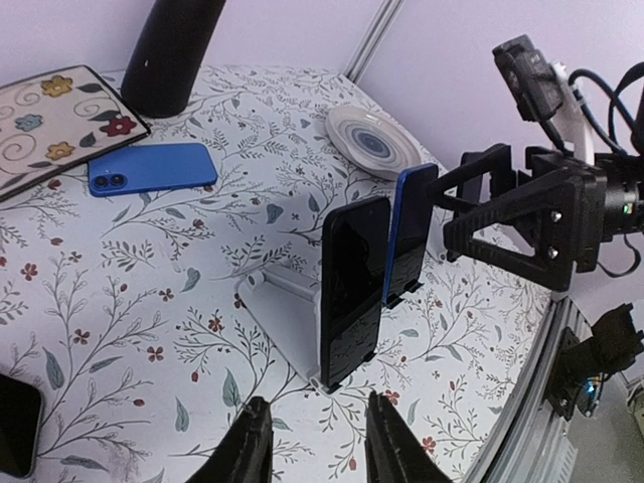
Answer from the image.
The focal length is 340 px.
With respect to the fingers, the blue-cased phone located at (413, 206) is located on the right.
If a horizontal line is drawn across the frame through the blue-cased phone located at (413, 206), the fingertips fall below it.
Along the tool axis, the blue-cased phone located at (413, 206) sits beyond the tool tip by 238 millimeters.
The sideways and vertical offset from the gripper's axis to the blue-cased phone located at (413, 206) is 89 millimeters to the right and 24 millimeters down.
